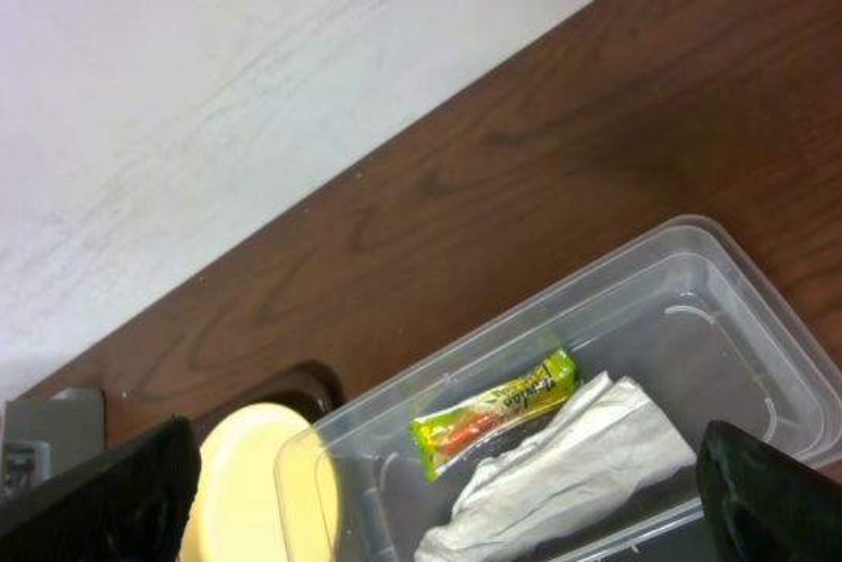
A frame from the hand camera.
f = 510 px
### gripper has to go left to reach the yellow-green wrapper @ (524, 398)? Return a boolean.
false

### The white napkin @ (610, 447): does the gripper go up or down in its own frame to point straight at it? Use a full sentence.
To aim directly at the white napkin @ (610, 447), the end effector must shift, in its own frame, down.

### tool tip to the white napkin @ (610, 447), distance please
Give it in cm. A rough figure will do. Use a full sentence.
The white napkin @ (610, 447) lies roughly 26 cm from the fingertips.

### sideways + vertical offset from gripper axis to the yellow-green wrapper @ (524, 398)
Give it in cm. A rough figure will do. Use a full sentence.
In the gripper frame, pointing the fingers straight at the yellow-green wrapper @ (524, 398) calls for a shift of 6 cm to the right and 15 cm down.

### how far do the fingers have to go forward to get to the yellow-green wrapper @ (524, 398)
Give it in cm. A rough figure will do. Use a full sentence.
The approach depth from the fingertips to the yellow-green wrapper @ (524, 398) is about 22 cm.

